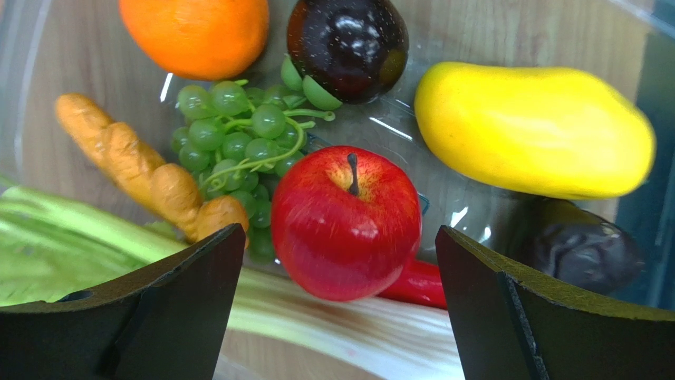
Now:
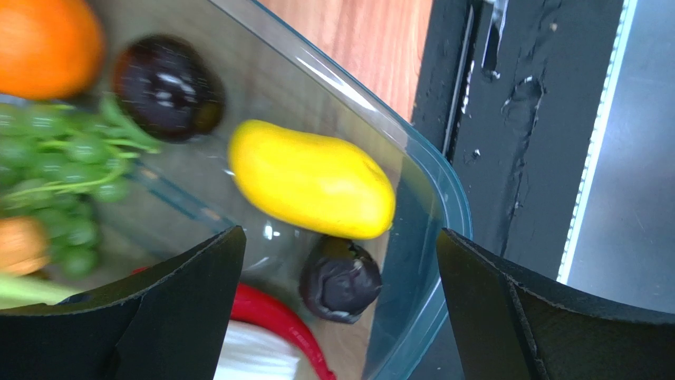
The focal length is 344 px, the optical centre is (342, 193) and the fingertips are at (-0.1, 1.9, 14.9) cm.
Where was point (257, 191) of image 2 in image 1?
[459, 148]
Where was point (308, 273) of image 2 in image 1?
[529, 245]
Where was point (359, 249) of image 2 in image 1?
[585, 211]
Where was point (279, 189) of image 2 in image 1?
[491, 141]
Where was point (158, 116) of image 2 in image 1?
[340, 70]
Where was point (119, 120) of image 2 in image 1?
[298, 83]
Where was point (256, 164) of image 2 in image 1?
[458, 113]
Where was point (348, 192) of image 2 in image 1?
[592, 134]
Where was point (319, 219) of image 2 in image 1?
[548, 176]
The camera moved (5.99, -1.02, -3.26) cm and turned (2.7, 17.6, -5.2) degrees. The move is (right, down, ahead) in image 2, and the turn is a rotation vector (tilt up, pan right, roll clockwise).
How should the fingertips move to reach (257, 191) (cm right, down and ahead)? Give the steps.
In image 1: (459, 148)
Lens distortion: small
Without the rotation = (459, 148) rotated by (-2.7, -17.6, 5.2) degrees = (352, 172)
Parallax in x = 352 - 257 = 95 px
Pixels from centre = 352 - 342 = 10 px
Depth = (focal length × move right - pixels from centre × move ahead) / parallax = (344 × 5.99 - 10 × (-3.26)) / 95 = (2060.56 - (-32.6)) / 95 = 2093.16 / 95 = 22.0 cm
Right of the camera = (x - centre x) × depth / focal length = (257 - 342) × 22.0 / 344 = -5.4 cm
Down from the camera = (y - centre y) × depth / focal length = (191 - 193) × 22.0 / 344 = -0.1 cm
From the fingertips = (right, down, depth) - fingertips = (-5.4, -0.1, 22.0) - (-0.1, 1.9, 14.9) = (-5.3, -2.0, 7.1) cm
Between the fingers? no
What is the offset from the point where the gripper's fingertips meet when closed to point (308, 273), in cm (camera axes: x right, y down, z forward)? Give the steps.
In image 1: (529, 245)
Lens distortion: small
Without the rotation = (529, 245) rotated by (-2.7, -17.6, 5.2) degrees = (404, 266)
Parallax in x = 404 - 308 = 96 px
Pixels from centre = 404 - 342 = 62 px
Depth = (focal length × move right - pixels from centre × move ahead) / parallax = (344 × 5.99 - 62 × (-3.26)) / 96 = (2060.56 - (-202.12)) / 96 = 2262.68 / 96 = 23.6 cm
Right of the camera = (x - centre x) × depth / focal length = (308 - 342) × 23.6 / 344 = -2.3 cm
Down from the camera = (y - centre y) × depth / focal length = (273 - 193) × 23.6 / 344 = 5.5 cm
From the fingertips = (right, down, depth) - fingertips = (-2.3, 5.5, 23.6) - (-0.1, 1.9, 14.9) = (-2.2, 3.6, 8.7) cm
Between the fingers? no
